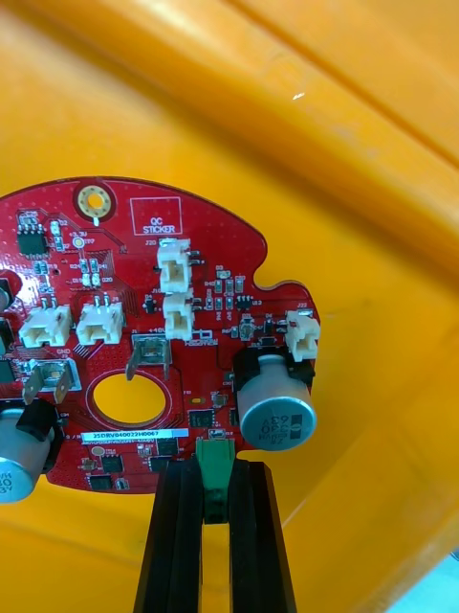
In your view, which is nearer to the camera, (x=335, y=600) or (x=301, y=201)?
(x=301, y=201)

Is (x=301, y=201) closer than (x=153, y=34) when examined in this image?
No

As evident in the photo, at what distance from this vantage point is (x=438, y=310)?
0.636 feet

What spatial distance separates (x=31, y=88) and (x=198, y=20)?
0.091 m

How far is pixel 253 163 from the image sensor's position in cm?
16.2

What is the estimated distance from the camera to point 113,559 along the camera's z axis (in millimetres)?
250

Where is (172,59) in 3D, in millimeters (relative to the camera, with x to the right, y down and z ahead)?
(-13, -65, 101)

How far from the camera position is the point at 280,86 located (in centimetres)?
9.5

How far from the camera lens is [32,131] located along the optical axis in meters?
0.152

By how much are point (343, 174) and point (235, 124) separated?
0.045m

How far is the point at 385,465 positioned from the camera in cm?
20.5

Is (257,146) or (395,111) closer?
(395,111)

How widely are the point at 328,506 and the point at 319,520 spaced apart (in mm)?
11

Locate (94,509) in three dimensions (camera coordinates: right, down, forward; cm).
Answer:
(-7.9, 13.2, 23.2)

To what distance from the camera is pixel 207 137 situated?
6.18 inches

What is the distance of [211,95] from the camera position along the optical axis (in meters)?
0.115

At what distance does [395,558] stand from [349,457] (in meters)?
0.055
